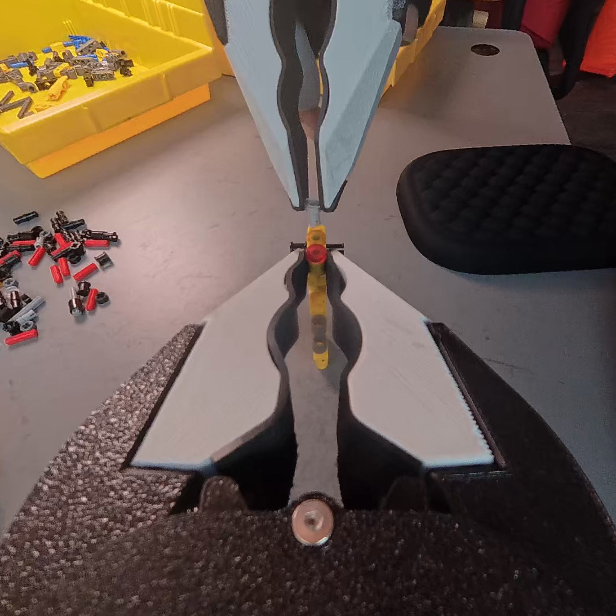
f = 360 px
range to point (546, 418) (cm) = 19
camera range to point (501, 111) (cm) = 36
distance camera to point (255, 106) (cm) = 13
more distant of point (239, 251) / point (82, 135) = point (82, 135)
camera range to point (526, 336) (cm) = 22
point (58, 179) depth (from camera) (cm) = 32
